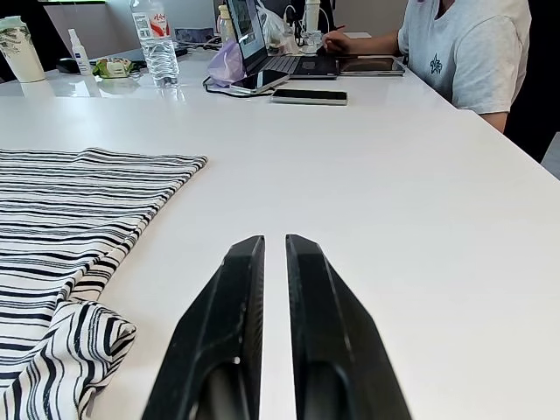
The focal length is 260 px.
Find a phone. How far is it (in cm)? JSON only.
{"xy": [308, 97], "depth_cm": 55.9}
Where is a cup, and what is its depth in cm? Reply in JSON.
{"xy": [19, 48], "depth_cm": 73.7}
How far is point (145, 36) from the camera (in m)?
0.618
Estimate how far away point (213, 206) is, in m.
0.276
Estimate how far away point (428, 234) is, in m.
0.238
